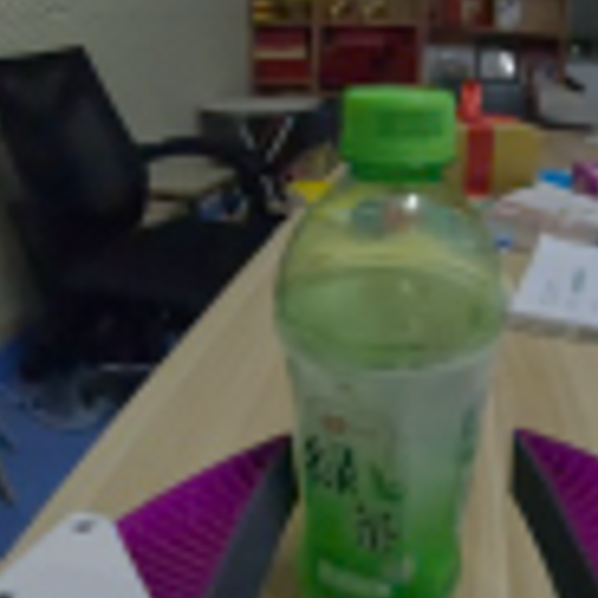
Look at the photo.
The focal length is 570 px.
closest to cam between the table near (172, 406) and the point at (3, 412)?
The table near (172, 406)
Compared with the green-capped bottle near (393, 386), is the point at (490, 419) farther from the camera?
Yes
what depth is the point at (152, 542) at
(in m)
0.103 m
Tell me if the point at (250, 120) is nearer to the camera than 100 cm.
No
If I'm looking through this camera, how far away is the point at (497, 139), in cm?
75.3 cm
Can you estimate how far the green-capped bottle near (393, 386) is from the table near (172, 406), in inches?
10.4 in
